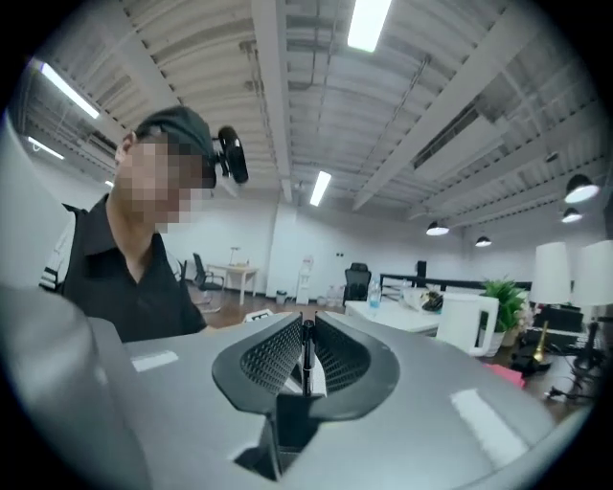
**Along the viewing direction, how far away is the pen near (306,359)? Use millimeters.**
Around 97 mm.

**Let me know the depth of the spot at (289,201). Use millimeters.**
The camera is 3774 mm from the spot at (289,201).

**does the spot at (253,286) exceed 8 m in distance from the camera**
nope

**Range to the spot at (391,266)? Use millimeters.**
Maybe 3812 mm.

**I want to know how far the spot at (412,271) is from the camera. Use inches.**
Roughly 149.0 in from the viewpoint.

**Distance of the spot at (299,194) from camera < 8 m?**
yep

